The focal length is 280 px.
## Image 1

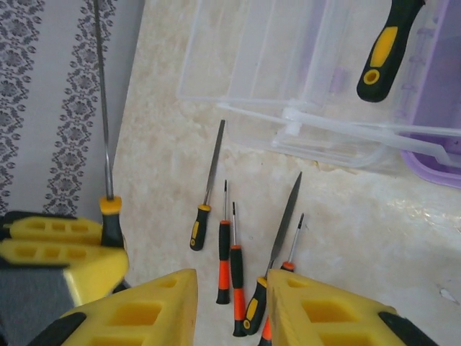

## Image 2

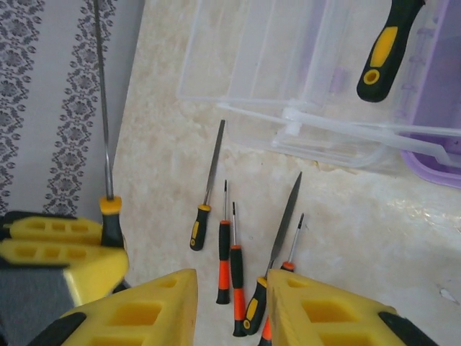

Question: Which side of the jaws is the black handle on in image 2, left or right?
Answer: right

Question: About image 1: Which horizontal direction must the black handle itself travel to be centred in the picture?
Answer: left

